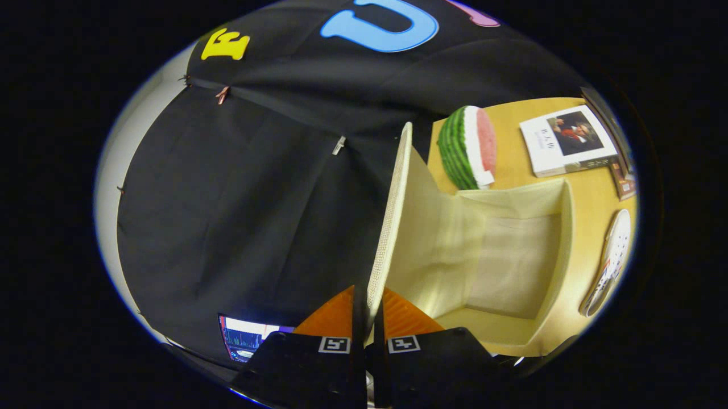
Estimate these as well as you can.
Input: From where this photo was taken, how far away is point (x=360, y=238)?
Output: It's about 99.9 cm away.
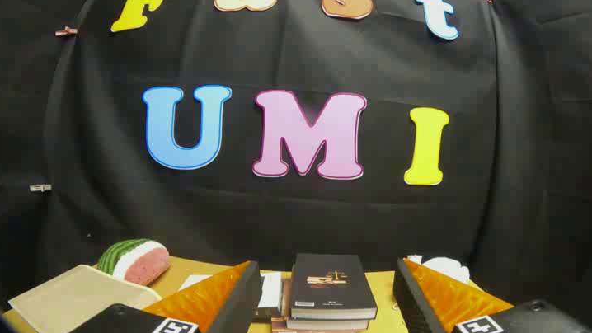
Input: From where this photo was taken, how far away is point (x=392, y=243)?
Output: It's about 91.2 cm away.
